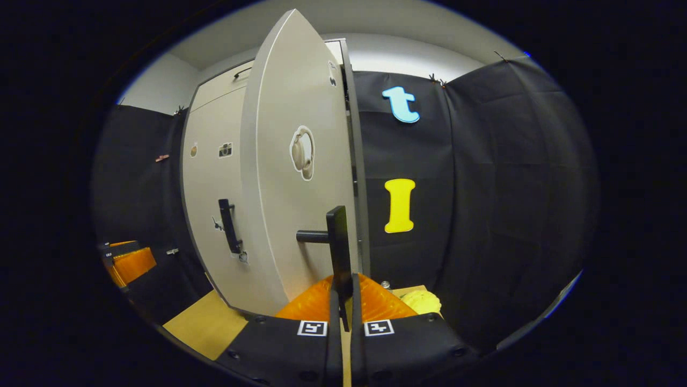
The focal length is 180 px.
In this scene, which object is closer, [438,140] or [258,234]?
[258,234]

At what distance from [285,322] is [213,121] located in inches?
9.54

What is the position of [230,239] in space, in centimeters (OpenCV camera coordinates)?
(-12.5, 5.2, 15.4)

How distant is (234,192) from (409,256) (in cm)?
49.5

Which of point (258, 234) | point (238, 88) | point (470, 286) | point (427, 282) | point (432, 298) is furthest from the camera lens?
point (427, 282)

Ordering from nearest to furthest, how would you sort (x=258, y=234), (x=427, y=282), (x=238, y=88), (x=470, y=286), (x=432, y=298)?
(x=258, y=234) < (x=238, y=88) < (x=432, y=298) < (x=470, y=286) < (x=427, y=282)

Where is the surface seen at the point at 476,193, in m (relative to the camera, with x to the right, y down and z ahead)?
(0.372, -0.015, 0.382)

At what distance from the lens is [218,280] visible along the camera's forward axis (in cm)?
18.8

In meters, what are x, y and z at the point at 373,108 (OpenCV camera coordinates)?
(0.080, -0.281, 0.417)

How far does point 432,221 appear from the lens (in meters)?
0.467

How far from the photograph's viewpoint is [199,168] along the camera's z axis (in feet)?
0.523

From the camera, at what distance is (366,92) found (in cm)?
41.5

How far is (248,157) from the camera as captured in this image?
0.093 m

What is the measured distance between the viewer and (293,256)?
118mm

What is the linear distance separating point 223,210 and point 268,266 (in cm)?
9.5

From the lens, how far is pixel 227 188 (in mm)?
160

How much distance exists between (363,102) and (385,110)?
0.067 meters

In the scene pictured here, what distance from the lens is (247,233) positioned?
166 mm

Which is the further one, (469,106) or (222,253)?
(469,106)

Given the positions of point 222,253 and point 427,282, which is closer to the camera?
point 222,253

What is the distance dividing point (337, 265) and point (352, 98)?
0.177m

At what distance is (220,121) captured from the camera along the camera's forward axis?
0.150 m

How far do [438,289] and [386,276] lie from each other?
231 mm
